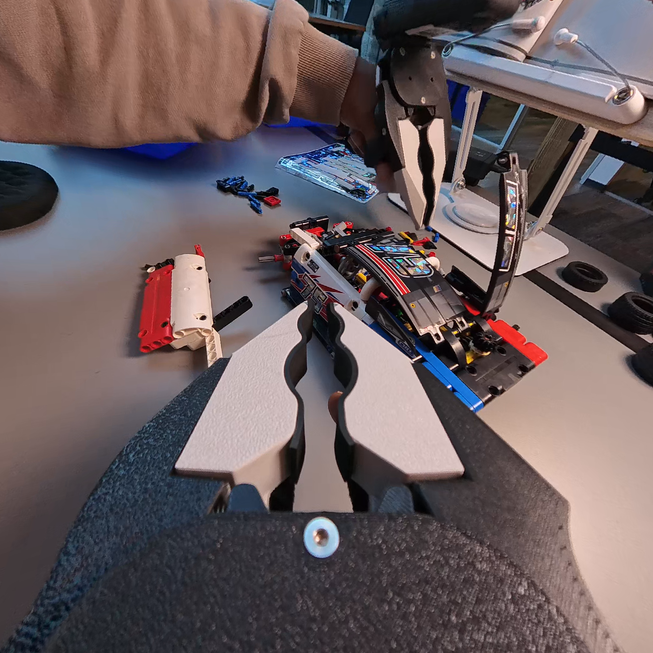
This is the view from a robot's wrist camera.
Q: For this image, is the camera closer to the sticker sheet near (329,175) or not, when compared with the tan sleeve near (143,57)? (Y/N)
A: N
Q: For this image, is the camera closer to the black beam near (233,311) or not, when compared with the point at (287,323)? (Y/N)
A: N
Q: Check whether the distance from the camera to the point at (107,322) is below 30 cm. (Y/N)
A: Y
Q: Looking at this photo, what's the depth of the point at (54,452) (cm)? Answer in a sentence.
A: The distance from the camera to the point at (54,452) is 15.8 cm.
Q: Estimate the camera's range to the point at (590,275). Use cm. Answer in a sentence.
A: The camera sees the point at (590,275) at a depth of 36.0 cm.
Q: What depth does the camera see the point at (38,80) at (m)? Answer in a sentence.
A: Seen from the camera, the point at (38,80) lies at a depth of 0.231 m.
